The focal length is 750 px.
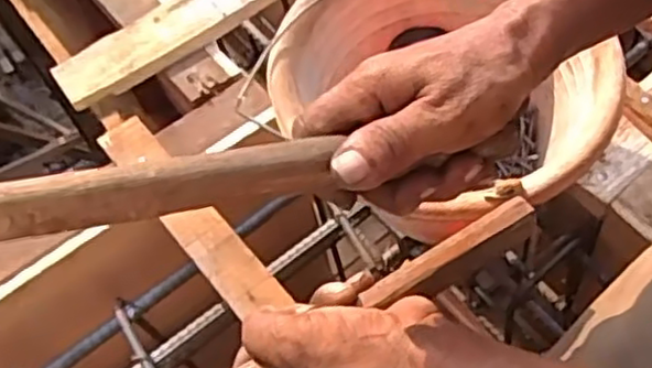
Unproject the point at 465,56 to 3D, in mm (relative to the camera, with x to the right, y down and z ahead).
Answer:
(69, -62, 357)

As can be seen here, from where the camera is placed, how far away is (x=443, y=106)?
1.139 feet

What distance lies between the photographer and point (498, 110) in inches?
14.22

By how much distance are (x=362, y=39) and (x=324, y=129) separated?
29.3 cm

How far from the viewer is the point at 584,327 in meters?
0.460

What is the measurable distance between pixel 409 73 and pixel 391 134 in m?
0.033

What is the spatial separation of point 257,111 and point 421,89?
0.369m

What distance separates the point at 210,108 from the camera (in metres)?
0.699

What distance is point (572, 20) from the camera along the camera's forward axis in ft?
1.248

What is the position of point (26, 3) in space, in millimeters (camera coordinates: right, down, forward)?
(-478, -295, 1332)

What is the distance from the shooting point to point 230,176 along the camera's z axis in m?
0.330

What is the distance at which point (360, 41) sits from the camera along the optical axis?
2.092ft

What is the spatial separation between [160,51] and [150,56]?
0.034 feet

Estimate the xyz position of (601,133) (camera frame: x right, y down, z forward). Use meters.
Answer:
(0.191, -0.035, 0.492)

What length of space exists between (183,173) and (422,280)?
0.177 meters

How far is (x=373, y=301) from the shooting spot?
1.426 ft

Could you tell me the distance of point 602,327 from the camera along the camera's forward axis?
44.7cm
